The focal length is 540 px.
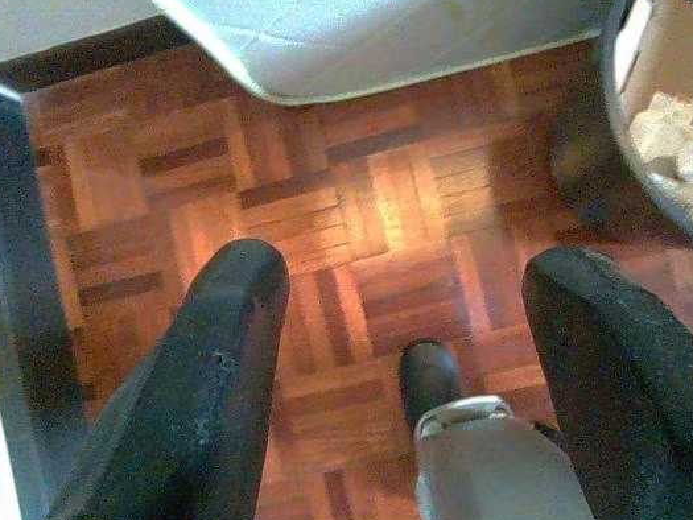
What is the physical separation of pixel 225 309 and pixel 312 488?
25.69 inches

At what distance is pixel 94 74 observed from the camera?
0.712m

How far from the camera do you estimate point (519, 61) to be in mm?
629

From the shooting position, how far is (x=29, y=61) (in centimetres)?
66.2

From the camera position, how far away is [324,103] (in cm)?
66.3

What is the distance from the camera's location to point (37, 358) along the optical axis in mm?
670

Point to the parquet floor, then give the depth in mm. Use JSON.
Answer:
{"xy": [341, 240], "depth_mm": 663}

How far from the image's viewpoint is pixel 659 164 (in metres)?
0.461

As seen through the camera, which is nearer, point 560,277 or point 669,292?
point 560,277

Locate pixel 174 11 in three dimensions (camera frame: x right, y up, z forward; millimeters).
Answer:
(-118, 172, 367)

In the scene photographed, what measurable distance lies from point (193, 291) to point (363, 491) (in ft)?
2.092

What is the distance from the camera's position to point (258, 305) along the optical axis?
0.255 feet

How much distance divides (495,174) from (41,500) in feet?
2.150

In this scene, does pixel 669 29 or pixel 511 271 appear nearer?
pixel 669 29

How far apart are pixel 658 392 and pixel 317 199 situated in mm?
617

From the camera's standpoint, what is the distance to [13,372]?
64.2cm

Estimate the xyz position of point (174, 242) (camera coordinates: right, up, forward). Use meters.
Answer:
(-0.219, 0.023, 0.697)
